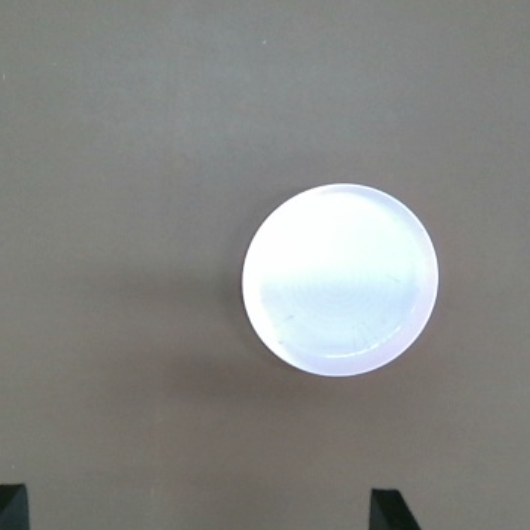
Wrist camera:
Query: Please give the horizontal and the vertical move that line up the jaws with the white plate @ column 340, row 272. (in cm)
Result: Right by 10.9 centimetres / up by 3.1 centimetres.
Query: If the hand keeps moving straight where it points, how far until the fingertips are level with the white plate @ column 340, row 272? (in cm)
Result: About 40.2 centimetres.
